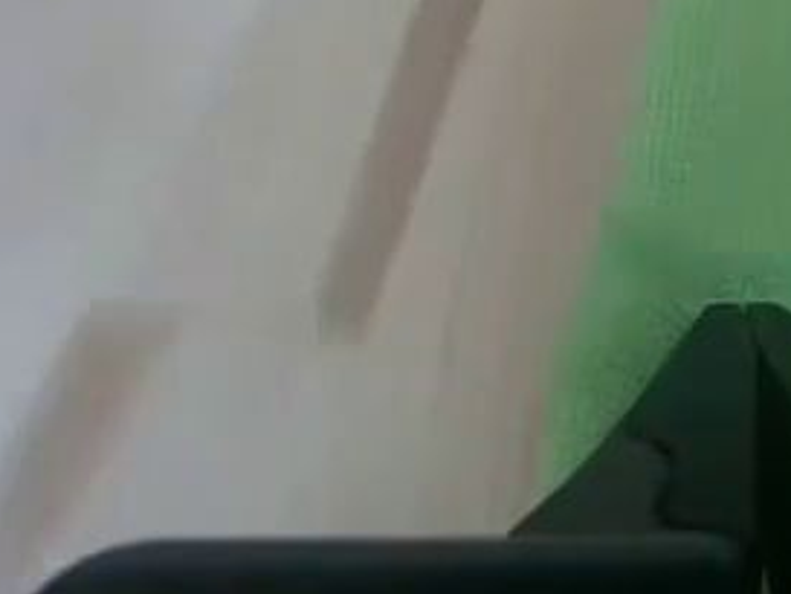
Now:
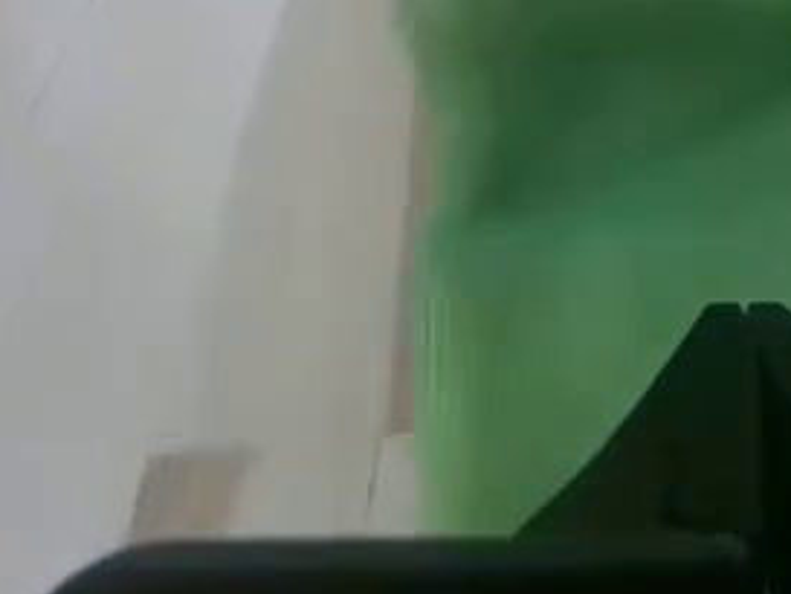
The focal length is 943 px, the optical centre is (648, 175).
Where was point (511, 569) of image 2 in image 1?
on the gripper
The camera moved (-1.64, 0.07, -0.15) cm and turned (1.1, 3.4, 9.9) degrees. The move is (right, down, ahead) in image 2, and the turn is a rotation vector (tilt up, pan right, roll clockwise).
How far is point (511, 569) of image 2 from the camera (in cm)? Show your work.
Match in image 1: it moves with the camera, so can't triangulate
Estimated depth ~ 3.4 cm
